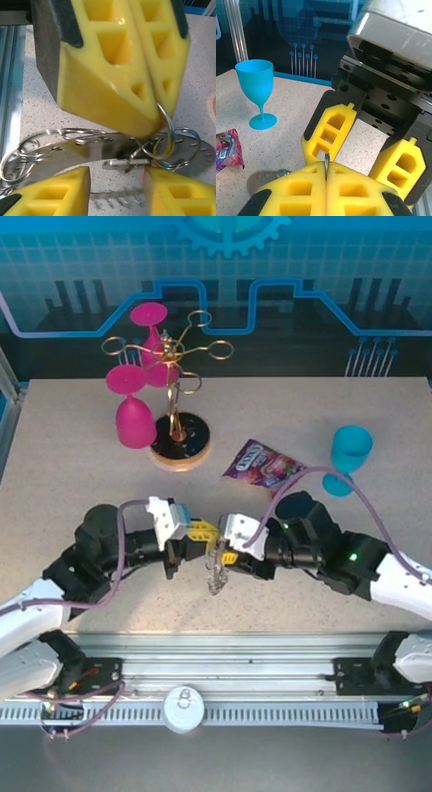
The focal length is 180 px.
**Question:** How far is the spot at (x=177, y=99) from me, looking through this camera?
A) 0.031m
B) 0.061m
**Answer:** B)

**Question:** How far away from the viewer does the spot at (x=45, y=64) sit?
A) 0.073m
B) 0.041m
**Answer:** A)

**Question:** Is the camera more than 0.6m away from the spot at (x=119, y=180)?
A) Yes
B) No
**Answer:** B)

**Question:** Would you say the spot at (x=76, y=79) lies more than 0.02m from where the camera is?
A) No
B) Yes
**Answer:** B)

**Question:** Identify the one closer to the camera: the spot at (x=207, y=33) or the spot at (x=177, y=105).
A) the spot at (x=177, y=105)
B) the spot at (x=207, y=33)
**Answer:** A)

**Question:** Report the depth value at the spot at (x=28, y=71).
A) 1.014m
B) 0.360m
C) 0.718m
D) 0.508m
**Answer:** B)

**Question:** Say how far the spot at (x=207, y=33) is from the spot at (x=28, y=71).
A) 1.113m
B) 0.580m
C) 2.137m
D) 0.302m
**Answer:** B)

